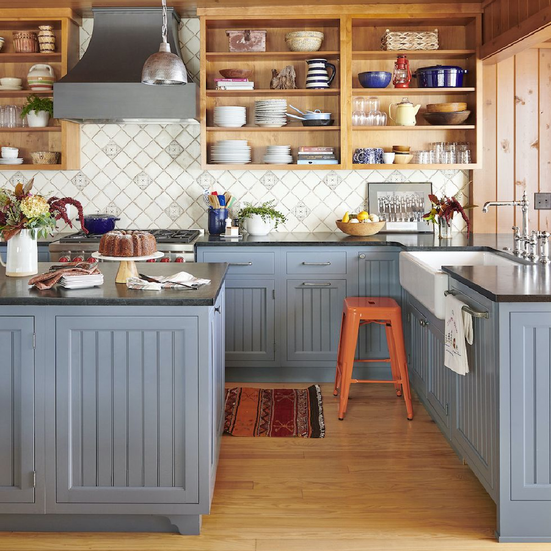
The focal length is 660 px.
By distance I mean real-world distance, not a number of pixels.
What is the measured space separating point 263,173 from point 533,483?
10.9ft

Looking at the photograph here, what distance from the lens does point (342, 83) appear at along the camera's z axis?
4812 mm

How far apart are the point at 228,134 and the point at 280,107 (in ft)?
1.65

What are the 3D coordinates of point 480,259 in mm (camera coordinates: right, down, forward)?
(1283, -102, 4164)

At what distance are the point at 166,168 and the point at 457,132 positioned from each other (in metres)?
2.27

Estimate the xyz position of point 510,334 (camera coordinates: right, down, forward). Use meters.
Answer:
(0.85, 0.21, 2.40)

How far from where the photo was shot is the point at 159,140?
515 centimetres

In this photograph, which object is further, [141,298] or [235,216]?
[235,216]

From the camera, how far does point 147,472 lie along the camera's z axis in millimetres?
2502

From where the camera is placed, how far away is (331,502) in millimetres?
2791

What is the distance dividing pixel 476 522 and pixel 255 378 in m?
2.24

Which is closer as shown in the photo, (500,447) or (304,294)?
(500,447)

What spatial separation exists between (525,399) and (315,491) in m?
1.01

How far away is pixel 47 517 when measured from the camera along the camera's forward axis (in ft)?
8.41

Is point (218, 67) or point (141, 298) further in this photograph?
point (218, 67)

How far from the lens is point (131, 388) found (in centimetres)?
248

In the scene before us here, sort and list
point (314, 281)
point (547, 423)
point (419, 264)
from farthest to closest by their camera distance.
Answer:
1. point (314, 281)
2. point (419, 264)
3. point (547, 423)

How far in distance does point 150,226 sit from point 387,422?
8.22 ft

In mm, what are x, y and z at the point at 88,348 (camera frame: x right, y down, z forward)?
(-696, 271, 2469)

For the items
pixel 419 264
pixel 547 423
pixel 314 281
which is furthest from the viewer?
pixel 314 281

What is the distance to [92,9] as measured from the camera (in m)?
4.87

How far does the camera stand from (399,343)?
150 inches

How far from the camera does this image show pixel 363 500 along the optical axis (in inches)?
111
